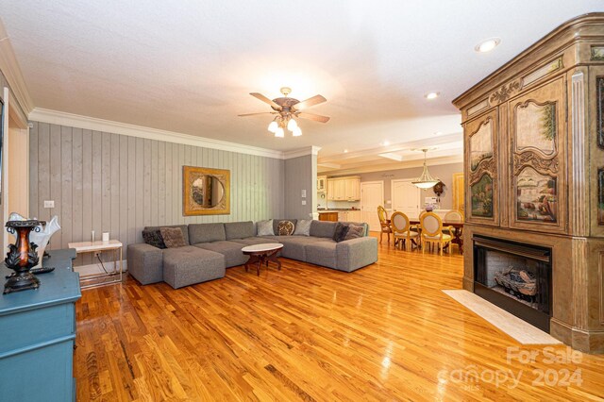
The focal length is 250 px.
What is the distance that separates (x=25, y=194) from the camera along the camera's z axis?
3.46 metres

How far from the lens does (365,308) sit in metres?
2.96

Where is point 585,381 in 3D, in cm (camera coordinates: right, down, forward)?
(195, 124, 173)

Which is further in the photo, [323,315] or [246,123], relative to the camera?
[246,123]

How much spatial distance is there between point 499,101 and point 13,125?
609 cm

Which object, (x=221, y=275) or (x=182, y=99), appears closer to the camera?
(x=182, y=99)

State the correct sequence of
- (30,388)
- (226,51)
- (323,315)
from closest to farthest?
1. (30,388)
2. (226,51)
3. (323,315)

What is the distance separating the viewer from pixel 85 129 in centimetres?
414

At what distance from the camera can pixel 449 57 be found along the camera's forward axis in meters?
2.44

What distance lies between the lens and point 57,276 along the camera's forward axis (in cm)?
165

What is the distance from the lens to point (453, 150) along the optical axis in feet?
22.8

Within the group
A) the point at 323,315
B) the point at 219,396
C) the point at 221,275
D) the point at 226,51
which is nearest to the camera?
the point at 219,396

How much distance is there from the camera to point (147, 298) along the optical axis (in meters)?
3.25

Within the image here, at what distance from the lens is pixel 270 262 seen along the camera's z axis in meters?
5.12

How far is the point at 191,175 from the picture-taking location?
17.5 feet

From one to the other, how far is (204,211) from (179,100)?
2.75 meters

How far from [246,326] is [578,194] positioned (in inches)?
123

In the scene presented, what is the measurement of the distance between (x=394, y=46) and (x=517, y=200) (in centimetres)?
199

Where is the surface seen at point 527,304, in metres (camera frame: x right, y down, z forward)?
(2.30, 1.06, 2.57)

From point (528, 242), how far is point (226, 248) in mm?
4272

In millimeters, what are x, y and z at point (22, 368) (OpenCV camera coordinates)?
(-1330, 796, 1197)

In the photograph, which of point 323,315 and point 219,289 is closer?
point 323,315

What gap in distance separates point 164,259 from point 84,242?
4.39 feet
